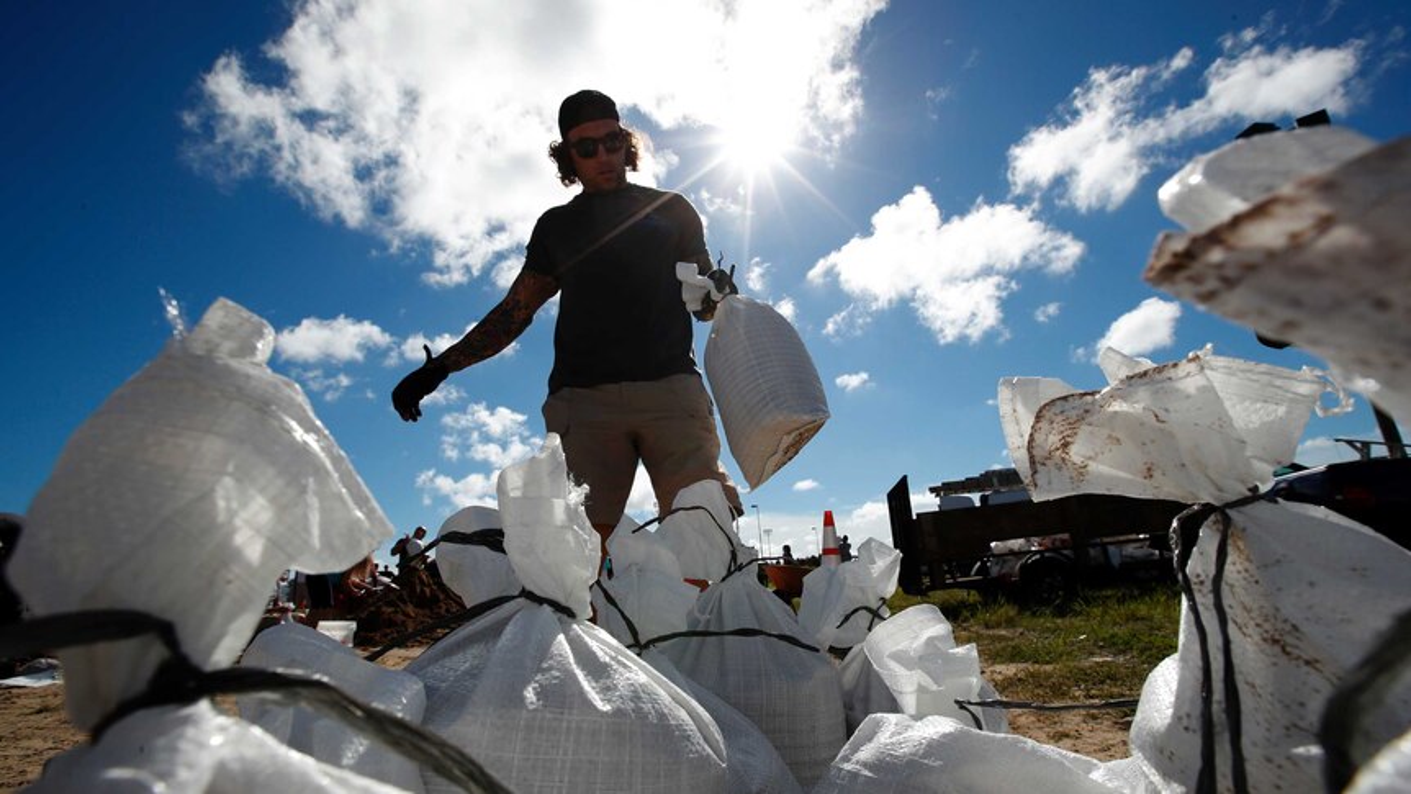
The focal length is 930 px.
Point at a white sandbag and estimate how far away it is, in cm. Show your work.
Pixel: (190, 508)
Edge pixels: (63, 662), (292, 383)
Span in pixels = sqrt((292 - 63)^2 + (662 - 383)^2) = 361 px
Real span: about 30.8 cm
Depth = focal length * real span / span in pixels = 930 * 30.8 / 361 = 79.3 cm
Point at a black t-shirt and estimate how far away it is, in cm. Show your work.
Pixel: (617, 284)
Edge pixels: (614, 382), (624, 187)
Span in pixels = sqrt((624 - 614)^2 + (382 - 187)^2) = 195 px
Real span: about 53.9 cm
Depth = focal length * real span / span in pixels = 930 * 53.9 / 195 = 257.1 cm
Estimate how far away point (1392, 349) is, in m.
0.693
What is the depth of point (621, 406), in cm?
241.6
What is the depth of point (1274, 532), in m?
1.046
